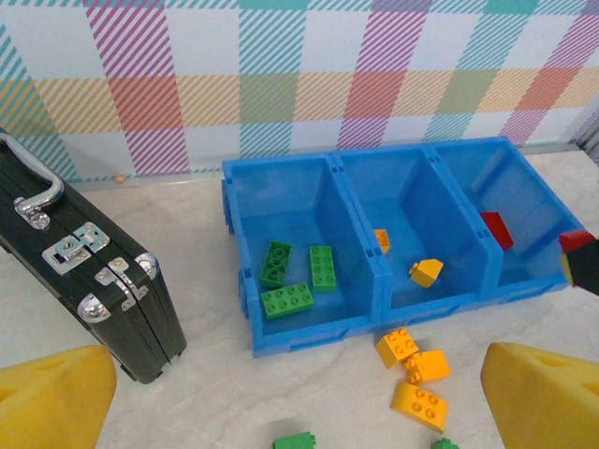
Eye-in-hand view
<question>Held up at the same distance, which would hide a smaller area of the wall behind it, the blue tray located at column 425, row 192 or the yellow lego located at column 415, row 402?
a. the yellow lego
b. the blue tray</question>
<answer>a</answer>
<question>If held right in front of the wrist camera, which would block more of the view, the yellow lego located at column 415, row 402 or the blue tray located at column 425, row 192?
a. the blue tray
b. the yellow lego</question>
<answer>a</answer>
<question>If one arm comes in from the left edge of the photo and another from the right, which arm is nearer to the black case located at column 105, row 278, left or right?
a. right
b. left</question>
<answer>b</answer>
